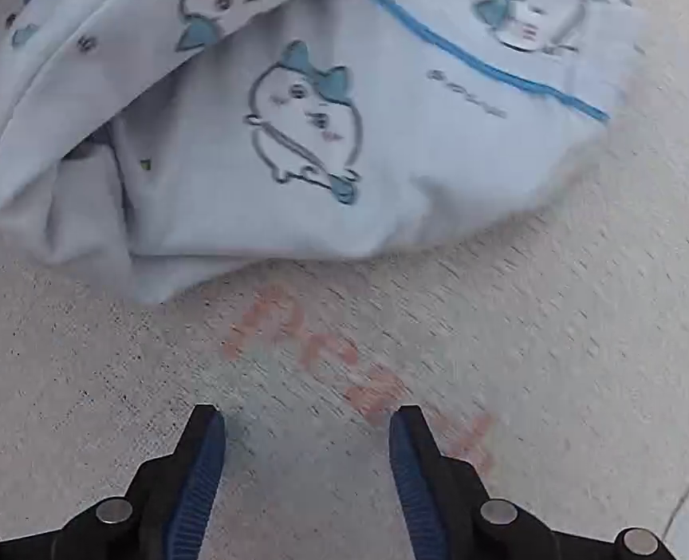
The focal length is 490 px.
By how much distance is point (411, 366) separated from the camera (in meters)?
0.123

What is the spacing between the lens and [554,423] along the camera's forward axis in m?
0.124

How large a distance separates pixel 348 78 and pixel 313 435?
3.41 inches

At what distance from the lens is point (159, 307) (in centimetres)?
12.2

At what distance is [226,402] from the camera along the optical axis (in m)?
0.121

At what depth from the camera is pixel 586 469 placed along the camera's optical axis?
123 millimetres

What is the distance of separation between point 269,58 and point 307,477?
0.338ft

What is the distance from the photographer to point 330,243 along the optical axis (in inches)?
4.05

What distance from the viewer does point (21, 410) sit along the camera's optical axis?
11.8 centimetres

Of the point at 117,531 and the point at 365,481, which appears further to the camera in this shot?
the point at 365,481

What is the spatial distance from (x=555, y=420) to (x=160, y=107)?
0.128 metres

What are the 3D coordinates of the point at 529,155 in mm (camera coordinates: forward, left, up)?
(105, -43, 29)

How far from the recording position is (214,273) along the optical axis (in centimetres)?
11.3

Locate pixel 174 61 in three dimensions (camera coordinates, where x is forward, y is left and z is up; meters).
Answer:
(0.084, 0.032, 0.043)

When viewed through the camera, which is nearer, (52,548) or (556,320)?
(52,548)

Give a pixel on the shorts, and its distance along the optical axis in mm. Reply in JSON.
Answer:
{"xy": [307, 94], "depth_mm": 103}

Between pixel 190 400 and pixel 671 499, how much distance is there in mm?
154
